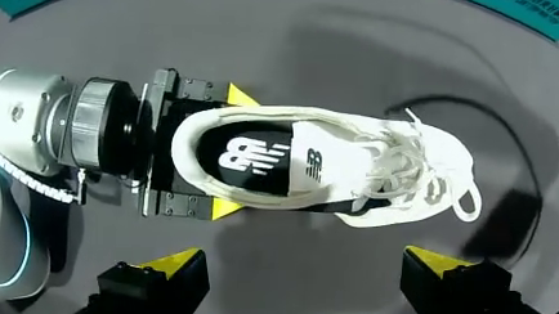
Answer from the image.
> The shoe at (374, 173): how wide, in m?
Around 0.08 meters, I'd say.
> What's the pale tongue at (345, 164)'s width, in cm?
6 centimeters wide.
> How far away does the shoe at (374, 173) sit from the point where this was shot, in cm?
Estimated at 22 centimeters.
